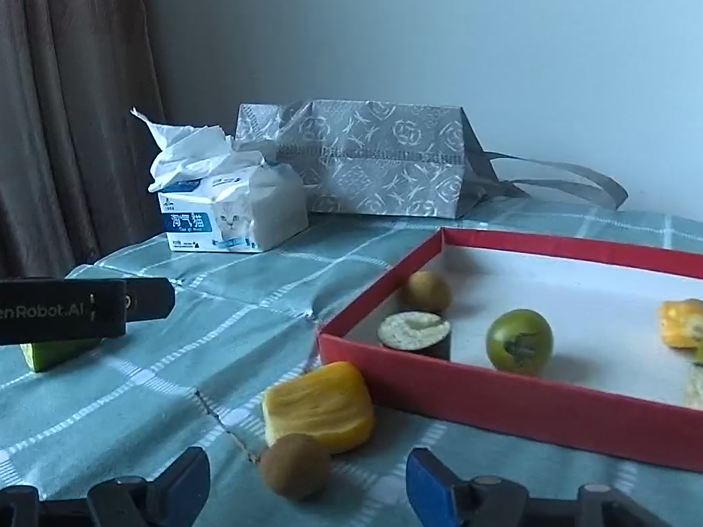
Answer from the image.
breadth of the small brown fruit @ x=293, y=466: 0.026 m
the small brown fruit @ x=293, y=466 z-depth: 0.186 m
